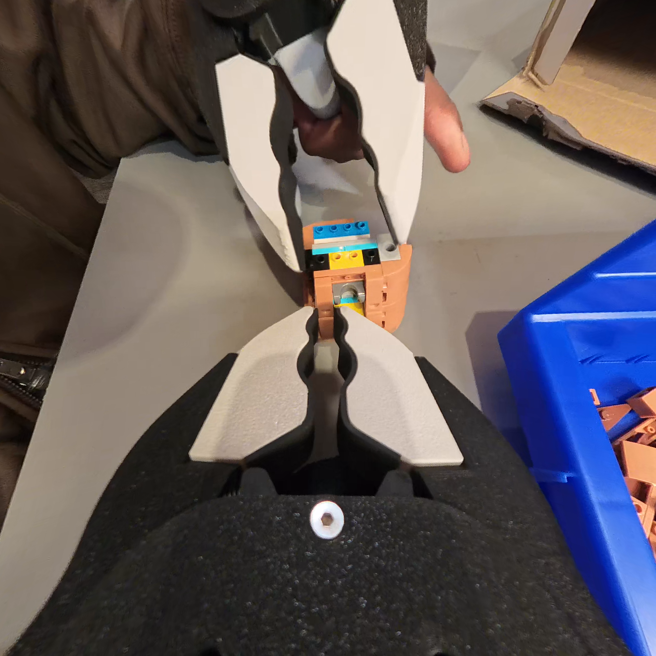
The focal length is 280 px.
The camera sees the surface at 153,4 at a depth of 7.4 inches.
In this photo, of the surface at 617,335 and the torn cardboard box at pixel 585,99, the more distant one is the torn cardboard box at pixel 585,99.
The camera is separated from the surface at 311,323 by 4.5 inches.
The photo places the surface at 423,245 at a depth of 7.8 inches.
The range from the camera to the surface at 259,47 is 4.8 inches.
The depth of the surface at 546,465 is 4.3 inches.
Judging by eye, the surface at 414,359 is 3.7 inches from the camera.
